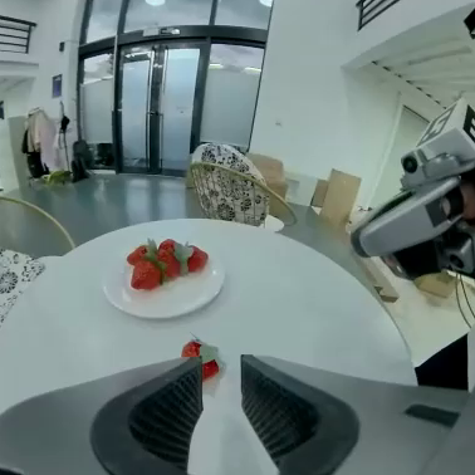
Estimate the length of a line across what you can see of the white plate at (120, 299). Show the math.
True size ~ 14.1 cm
Opposite edges: (105, 294), (222, 282)
Size in the image = sqrt((222 - 105)**2 + (294 - 282)**2) = 118 px
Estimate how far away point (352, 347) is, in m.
0.19
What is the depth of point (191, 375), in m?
0.10
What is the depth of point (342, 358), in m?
0.17
